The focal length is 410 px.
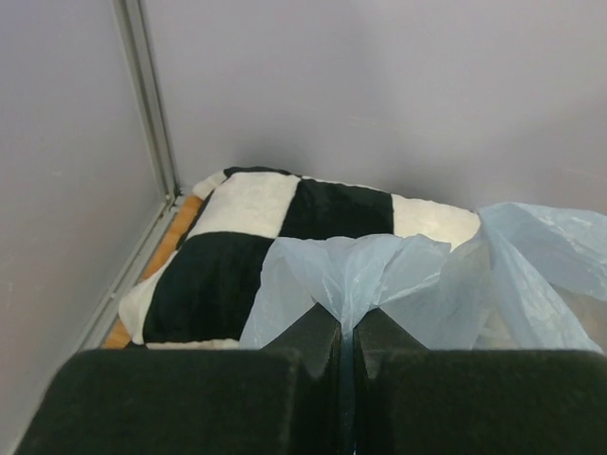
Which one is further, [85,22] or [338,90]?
[338,90]

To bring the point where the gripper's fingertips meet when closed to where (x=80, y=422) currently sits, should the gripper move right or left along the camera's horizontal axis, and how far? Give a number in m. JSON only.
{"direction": "left", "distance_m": 0.034}

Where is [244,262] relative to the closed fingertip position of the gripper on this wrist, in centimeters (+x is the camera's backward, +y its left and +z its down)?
(-38.4, 9.0, 2.4)

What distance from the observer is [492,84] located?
0.559 m

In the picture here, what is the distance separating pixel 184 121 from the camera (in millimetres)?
735

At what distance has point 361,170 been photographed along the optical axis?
2.392ft

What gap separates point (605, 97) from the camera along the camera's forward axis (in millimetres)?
530

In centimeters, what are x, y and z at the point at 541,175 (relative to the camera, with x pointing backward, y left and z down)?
(-65.0, -40.1, -8.8)

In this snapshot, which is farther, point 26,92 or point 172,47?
point 172,47

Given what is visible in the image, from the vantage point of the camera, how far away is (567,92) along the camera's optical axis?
1.769 feet

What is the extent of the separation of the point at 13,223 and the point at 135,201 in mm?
258

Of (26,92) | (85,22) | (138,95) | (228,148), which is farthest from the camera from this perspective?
(228,148)

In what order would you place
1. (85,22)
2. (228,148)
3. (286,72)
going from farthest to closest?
1. (228,148)
2. (286,72)
3. (85,22)

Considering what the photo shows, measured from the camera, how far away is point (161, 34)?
0.617m

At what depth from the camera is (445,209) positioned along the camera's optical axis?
603 millimetres

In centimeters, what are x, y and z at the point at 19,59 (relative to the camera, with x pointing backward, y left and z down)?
(-45.3, 28.9, -17.3)

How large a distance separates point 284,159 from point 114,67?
0.956 feet

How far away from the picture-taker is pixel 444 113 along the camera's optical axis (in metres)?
0.609

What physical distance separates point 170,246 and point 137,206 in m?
0.097

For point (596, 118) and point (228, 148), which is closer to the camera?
point (596, 118)

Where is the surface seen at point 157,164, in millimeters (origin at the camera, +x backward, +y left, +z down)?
(-797, 269, -117)

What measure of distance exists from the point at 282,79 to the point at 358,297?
57.6cm

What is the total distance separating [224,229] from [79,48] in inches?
10.98

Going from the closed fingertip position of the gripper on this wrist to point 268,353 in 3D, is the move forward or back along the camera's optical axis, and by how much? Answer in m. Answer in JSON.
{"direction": "back", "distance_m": 0.113}

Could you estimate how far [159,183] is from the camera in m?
0.829

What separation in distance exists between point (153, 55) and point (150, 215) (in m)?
0.305

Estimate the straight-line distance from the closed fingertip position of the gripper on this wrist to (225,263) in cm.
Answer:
40.5
